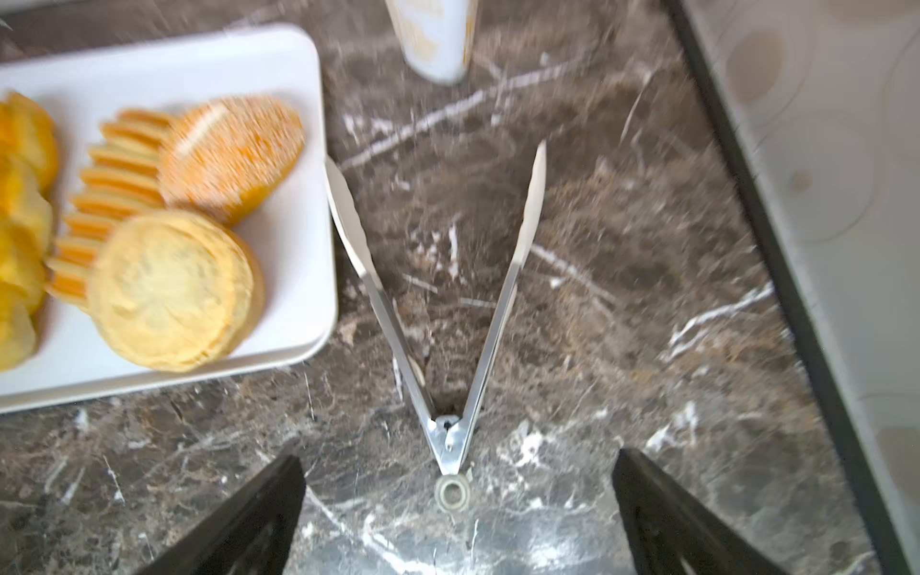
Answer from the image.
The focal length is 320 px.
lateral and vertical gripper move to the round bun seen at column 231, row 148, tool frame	Left 15.1 centimetres, then up 6.7 centimetres
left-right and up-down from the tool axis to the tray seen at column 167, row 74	Left 25.3 centimetres, then up 11.5 centimetres
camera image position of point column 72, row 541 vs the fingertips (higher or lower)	Lower
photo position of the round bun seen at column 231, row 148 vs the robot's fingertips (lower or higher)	Higher
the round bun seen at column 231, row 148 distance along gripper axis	17.1 centimetres
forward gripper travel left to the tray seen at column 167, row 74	27.1 centimetres
